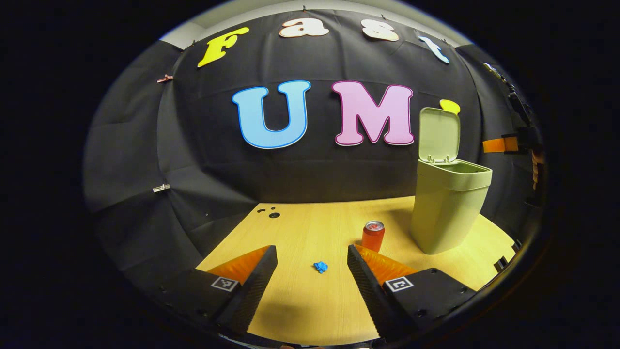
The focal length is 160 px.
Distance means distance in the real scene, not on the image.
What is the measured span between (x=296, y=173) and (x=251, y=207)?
346 mm

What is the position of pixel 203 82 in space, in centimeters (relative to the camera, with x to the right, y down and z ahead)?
(-53.0, -54.7, 48.2)

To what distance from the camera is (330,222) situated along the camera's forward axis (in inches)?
23.60

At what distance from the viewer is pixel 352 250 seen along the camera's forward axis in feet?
0.43

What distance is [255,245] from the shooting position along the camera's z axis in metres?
0.46

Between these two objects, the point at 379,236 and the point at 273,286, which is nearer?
the point at 273,286

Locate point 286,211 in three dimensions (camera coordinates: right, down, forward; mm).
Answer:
(-114, 172, 721)

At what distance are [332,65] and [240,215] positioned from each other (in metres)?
0.96

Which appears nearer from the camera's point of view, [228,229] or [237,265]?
[237,265]

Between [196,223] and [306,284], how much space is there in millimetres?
663

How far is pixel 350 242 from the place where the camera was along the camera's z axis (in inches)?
18.21

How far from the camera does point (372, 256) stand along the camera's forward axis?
116 mm

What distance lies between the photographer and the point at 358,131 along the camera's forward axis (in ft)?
1.91

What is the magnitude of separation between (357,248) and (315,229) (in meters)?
0.45

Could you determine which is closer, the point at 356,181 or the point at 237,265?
the point at 237,265

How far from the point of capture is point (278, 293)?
0.883 feet

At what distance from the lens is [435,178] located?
0.934 feet

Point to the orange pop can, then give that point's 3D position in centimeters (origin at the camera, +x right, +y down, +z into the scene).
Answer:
[373, 236], at (16.4, 16.9, 35.8)

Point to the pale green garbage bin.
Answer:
[448,214]
